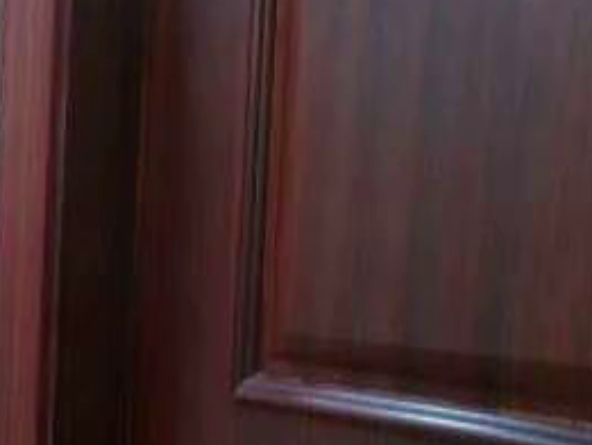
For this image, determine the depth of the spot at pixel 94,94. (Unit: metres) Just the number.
0.634
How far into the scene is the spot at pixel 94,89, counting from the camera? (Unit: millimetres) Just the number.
634
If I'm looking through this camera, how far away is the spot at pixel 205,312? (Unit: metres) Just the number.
0.638
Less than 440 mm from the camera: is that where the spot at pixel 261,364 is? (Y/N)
N
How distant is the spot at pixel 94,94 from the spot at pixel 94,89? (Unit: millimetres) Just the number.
3
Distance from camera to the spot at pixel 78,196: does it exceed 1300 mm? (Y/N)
N
